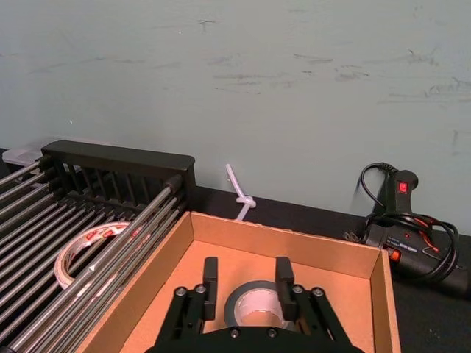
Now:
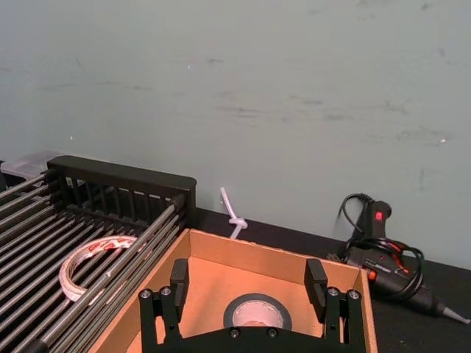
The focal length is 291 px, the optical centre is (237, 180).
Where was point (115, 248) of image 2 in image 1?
[115, 235]
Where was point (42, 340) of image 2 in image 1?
[11, 346]
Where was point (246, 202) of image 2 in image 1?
[254, 179]
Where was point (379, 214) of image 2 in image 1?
[403, 185]
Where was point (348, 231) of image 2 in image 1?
[368, 205]
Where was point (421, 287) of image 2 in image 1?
[454, 268]
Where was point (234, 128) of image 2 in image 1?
[235, 98]
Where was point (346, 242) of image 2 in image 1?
[365, 218]
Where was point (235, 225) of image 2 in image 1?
[243, 204]
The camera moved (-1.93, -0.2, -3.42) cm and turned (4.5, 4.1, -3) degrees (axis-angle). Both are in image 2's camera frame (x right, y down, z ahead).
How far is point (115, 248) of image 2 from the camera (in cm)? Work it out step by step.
Same point in image 1: (115, 235)
Lens distortion: small
Corrected for the turn = (115, 235) rotated by (-4.5, -4.1, 3) degrees = (84, 254)
Shift in x = 84 − 115 = -31 px
Pixels from centre = 84 − 237 = -153 px
Depth = (focal length × move right − pixels from centre × move ahead) ÷ shift = (291 × (-1.93) − (-153) × (-3.42)) ÷ (-31) = (-561.63 − 523.26) ÷ (-31) = -1084.89 ÷ (-31) = 35.0 cm
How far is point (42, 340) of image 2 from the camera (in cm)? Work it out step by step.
Same point in image 1: (11, 346)
Lens distortion: small
Corrected for the turn = (11, 346) rotated by (-4.5, -4.1, 3) degrees = (-48, 376)
Shift in x = -48 − 42 = -90 px
Pixels from centre = -48 − 237 = -285 px
Depth = (focal length × move right − pixels from centre × move ahead) ÷ shift = (291 × (-1.93) − (-285) × (-3.42)) ÷ (-90) = (-561.63 − 974.7) ÷ (-90) = -1536.33 ÷ (-90) = 17.1 cm
